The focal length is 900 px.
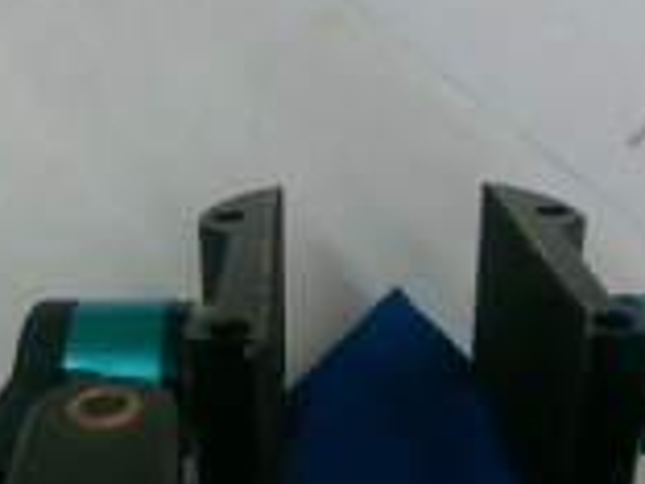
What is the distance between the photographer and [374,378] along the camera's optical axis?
0.328ft

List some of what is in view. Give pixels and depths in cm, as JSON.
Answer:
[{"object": "cloth", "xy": [390, 477], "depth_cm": 9.4}]

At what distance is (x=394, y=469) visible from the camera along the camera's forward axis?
3.71 inches

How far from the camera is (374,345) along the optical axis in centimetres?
10.8

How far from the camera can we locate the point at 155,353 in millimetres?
79

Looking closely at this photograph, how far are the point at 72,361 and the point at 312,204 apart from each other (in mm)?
51

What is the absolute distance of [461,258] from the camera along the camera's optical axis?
0.394 feet

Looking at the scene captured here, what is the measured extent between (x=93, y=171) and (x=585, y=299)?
0.07 m

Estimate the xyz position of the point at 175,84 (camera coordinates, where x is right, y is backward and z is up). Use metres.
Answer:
(-0.021, -0.132, 0.023)

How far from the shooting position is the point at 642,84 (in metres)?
0.13

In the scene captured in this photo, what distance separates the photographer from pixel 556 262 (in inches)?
3.28

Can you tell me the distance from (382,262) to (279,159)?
21 millimetres

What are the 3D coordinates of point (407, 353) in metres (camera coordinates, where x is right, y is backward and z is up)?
(0.010, -0.106, -0.013)

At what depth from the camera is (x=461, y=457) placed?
0.10m

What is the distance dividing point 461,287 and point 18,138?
6.6cm
